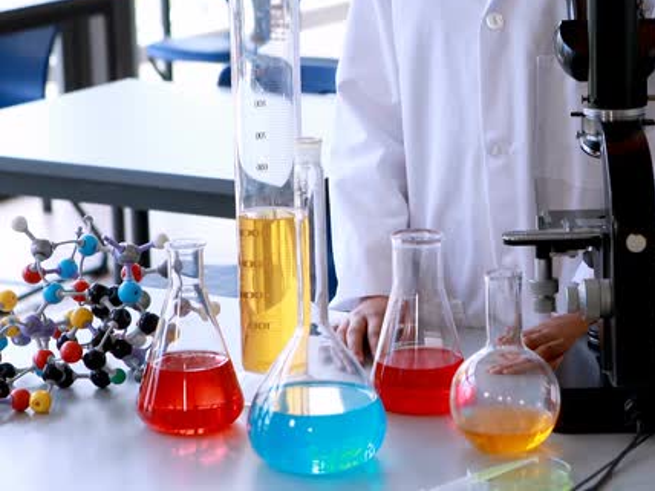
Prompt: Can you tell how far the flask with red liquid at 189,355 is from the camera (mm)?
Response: The flask with red liquid at 189,355 sits about 1735 millimeters away.

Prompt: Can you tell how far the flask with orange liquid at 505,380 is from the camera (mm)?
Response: The flask with orange liquid at 505,380 sits about 1683 millimeters away.

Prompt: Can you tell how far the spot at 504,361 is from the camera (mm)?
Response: The spot at 504,361 sits about 1682 millimeters away.

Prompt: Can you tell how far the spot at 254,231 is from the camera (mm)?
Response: The spot at 254,231 sits about 1760 millimeters away.

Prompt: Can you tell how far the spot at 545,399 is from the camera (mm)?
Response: The spot at 545,399 sits about 1690 millimeters away.

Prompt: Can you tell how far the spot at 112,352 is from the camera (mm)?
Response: The spot at 112,352 sits about 1855 millimeters away.

